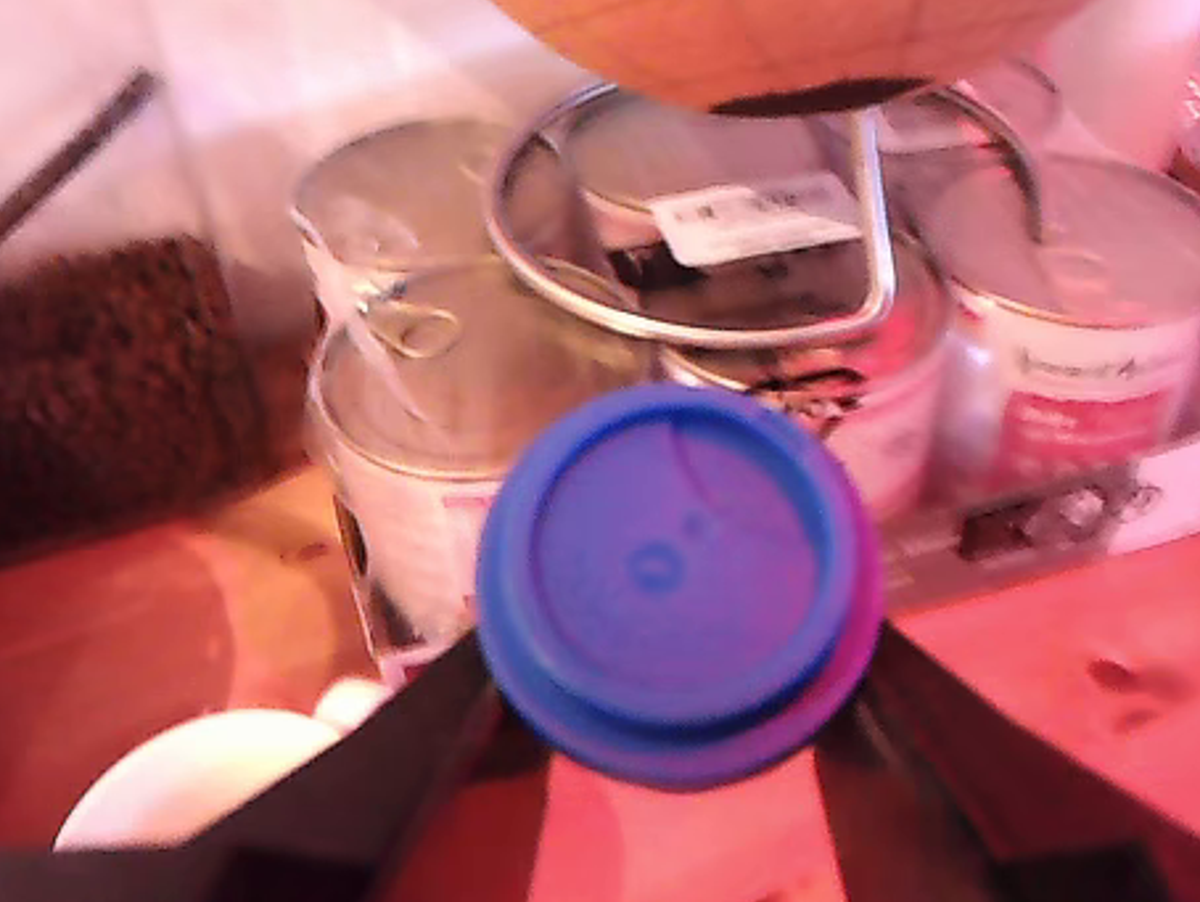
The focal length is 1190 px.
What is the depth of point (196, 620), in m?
0.44
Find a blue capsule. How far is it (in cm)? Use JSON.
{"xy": [677, 580], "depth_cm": 9.2}
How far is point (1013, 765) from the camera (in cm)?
8.6
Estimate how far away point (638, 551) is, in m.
0.09
